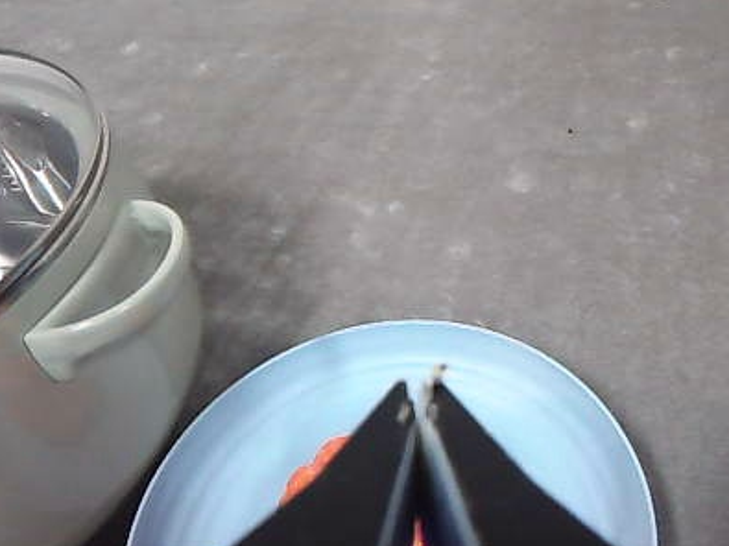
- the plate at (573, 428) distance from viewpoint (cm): 34.5
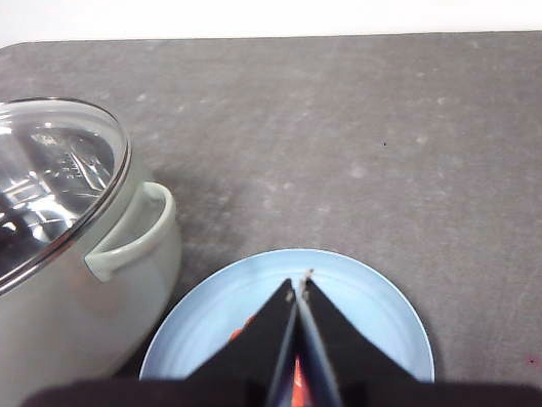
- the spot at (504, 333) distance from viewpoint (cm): 32.4
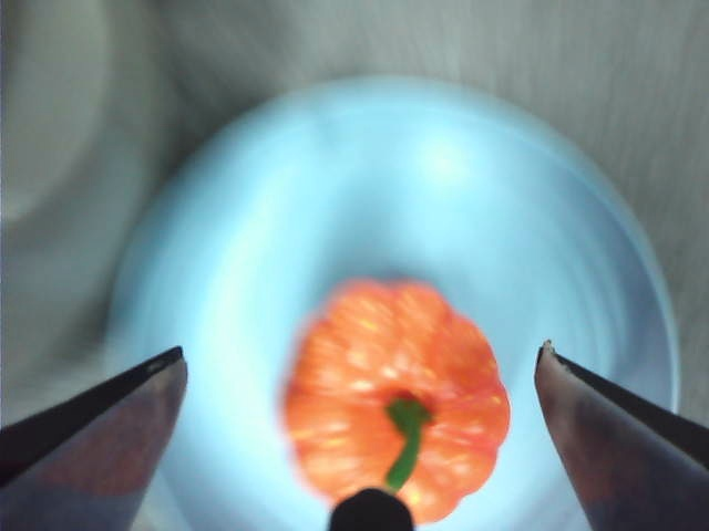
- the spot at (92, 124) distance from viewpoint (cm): 14.6
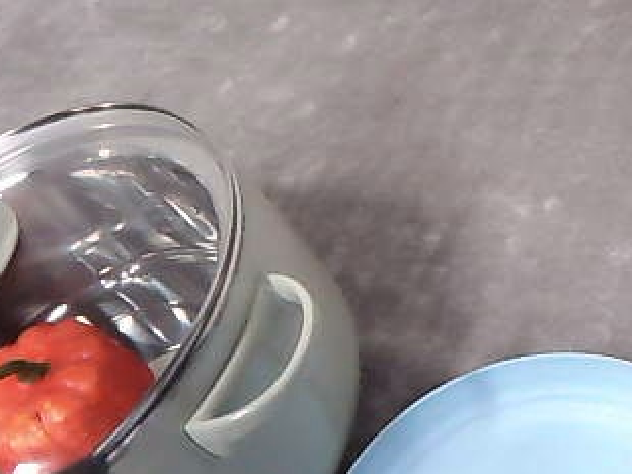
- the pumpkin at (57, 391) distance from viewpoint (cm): 40.6
